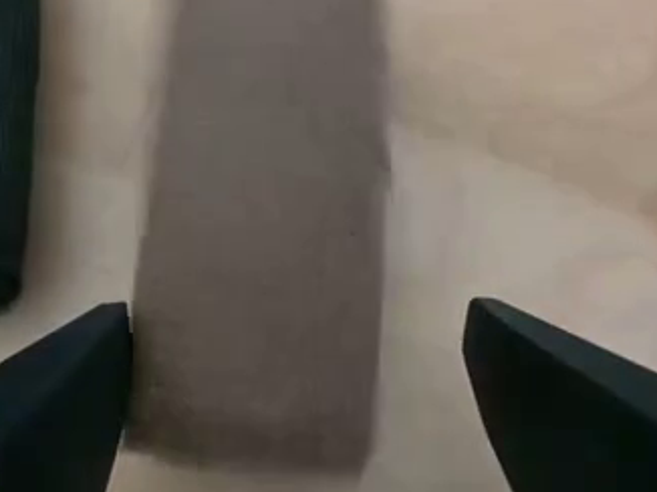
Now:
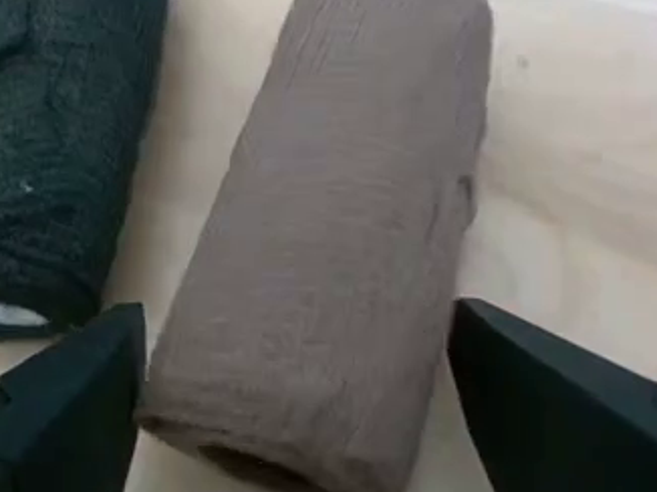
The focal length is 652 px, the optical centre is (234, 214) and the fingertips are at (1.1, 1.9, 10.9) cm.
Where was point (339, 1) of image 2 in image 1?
out of view
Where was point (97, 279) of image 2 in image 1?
[13, 262]
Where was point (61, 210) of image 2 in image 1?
out of view
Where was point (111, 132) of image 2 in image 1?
[0, 114]
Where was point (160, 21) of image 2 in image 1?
out of view
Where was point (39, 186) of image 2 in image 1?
out of view
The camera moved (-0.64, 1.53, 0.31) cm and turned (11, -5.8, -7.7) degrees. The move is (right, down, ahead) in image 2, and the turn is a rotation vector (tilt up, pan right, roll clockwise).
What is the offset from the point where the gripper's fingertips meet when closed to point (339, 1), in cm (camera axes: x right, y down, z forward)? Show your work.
In image 1: out of view, so can't triangulate
Estimated depth ~ 11.0 cm
Right of the camera = (x - centre x) * depth / focal length = (339 - 234) * 11.0 / 652 = 1.8 cm
Down from the camera = (y - centre y) * depth / focal length = (1 - 214) * 11.0 / 652 = -3.6 cm
From the fingertips = (right, down, depth) - fingertips = (1.8, -3.6, 11.0) - (1.1, 1.9, 10.9) = (0.7, -5.5, 0.1) cm
Would closing now pinch that exact spot? no
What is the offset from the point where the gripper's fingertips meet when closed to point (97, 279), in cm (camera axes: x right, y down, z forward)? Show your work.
In image 1: (13, 262)
Lens distortion: small
Corrected for the turn = (13, 262) rotated by (-11, 5.8, 7.7) degrees = (66, 361)
Shift in y = 361 - 279 = 82 px
Pixels from centre = 361 - 214 = 147 px
Depth = (focal length * move down - pixels from centre * move ahead) / shift = (652 * 1.53 - 147 * 0.31) / 82 = (997.56 - 45.57) / 82 = 951.99 / 82 = 11.6 cm
Right of the camera = (x - centre x) * depth / focal length = (97 - 234) * 11.6 / 652 = -2.4 cm
Down from the camera = (y - centre y) * depth / focal length = (279 - 214) * 11.6 / 652 = 1.2 cm
From the fingertips = (right, down, depth) - fingertips = (-2.4, 1.2, 11.6) - (1.1, 1.9, 10.9) = (-3.5, -0.7, 0.7) cm
Would closing now pinch that exact spot? maybe
